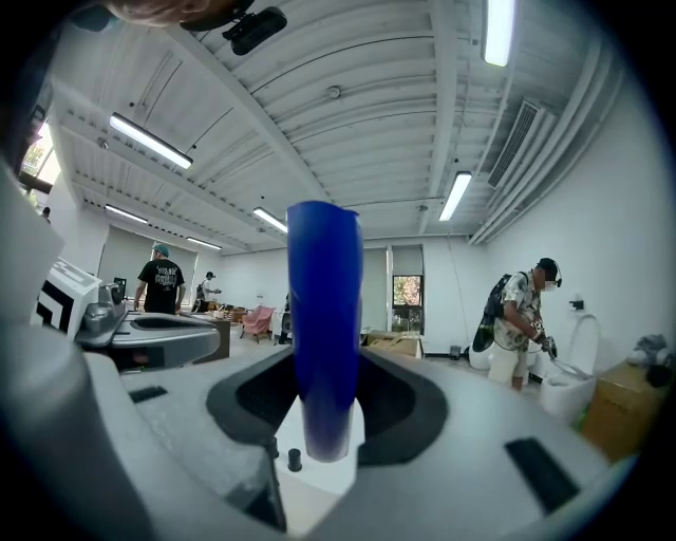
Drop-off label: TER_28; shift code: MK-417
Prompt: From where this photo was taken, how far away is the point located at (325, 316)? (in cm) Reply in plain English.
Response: From the lens, the point located at (325, 316) is about 7 centimetres away.

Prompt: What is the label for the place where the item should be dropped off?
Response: The drop-off label is TER_28.

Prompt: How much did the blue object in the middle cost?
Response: Can't tell from the photo.

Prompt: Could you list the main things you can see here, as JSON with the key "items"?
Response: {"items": ["blue upright object", "gripper", "people", "ceiling lights", "white toilet", "cardboard box", "window", "pink chair", "backpack"]}

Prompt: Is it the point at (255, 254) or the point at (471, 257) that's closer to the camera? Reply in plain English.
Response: Checking the point at (255, 254) against the point at (471, 257), the one with less depth is the point at (471, 257).

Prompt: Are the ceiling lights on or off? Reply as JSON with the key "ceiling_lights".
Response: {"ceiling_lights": "on"}

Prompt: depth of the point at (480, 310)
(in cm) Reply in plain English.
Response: The depth of the point at (480, 310) is 265 centimetres.

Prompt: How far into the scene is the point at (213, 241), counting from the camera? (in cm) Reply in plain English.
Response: The camera is separated from the point at (213, 241) by 422 centimetres.

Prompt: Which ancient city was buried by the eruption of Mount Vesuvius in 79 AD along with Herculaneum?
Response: Pompeii

